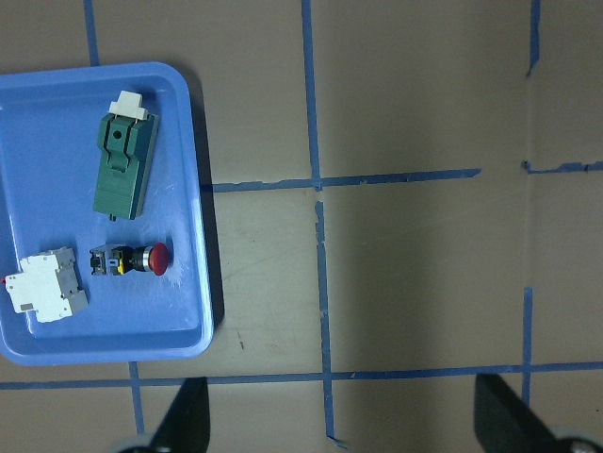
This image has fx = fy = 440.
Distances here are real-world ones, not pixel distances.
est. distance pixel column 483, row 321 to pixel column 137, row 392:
43.5 cm
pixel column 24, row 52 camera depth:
49.0 cm
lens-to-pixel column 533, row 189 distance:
49.4 cm
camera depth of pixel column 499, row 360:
52.5 cm
